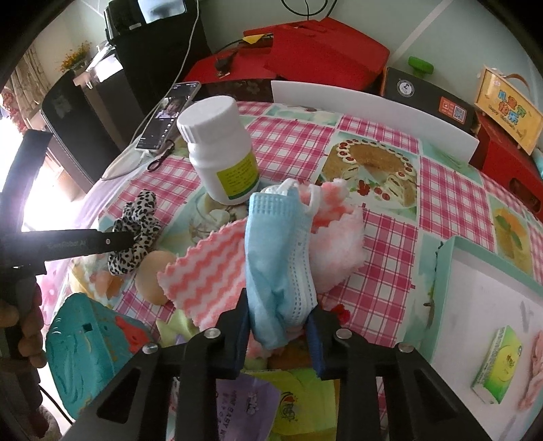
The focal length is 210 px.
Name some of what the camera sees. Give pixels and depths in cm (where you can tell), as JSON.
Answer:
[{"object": "mint-rimmed white tray", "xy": [492, 305]}, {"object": "blue face mask", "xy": [278, 253], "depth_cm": 10.0}, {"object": "white pill bottle", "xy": [220, 149], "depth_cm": 15.0}, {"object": "teal toy", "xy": [85, 343]}, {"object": "pink-and-white zigzag cloth", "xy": [203, 275], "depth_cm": 15.4}, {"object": "green box", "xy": [499, 363]}]

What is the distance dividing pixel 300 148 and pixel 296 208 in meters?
0.17

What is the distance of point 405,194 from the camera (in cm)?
19.3

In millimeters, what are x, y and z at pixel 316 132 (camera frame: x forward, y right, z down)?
(254, 56, -145)

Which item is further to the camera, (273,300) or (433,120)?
(433,120)

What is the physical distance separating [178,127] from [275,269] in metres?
0.13

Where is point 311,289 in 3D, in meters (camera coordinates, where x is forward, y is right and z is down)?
(0.101, 0.018, 0.025)

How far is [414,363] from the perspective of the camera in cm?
5.4

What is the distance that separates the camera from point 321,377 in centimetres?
6.5

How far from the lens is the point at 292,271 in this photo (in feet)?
0.34

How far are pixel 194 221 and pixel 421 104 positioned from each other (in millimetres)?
385

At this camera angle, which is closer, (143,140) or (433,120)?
(433,120)

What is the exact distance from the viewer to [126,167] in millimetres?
287

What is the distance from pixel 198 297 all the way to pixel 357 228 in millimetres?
128

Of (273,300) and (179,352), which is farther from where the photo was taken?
(273,300)

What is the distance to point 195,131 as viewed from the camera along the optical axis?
12.9 centimetres

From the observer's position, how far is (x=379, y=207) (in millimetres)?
188

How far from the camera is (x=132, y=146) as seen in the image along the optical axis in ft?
1.04
